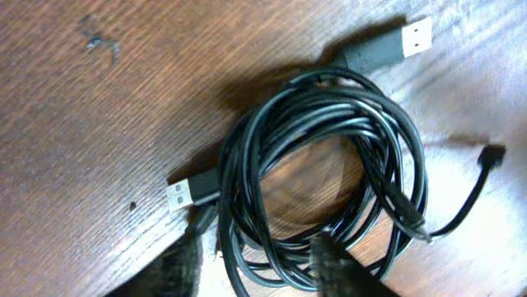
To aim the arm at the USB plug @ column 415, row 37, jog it 7 cm right and 6 cm up.
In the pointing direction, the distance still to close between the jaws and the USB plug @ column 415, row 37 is 5 cm.
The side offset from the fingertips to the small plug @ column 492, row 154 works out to 14 cm right.
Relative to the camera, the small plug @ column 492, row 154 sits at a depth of 16 cm.
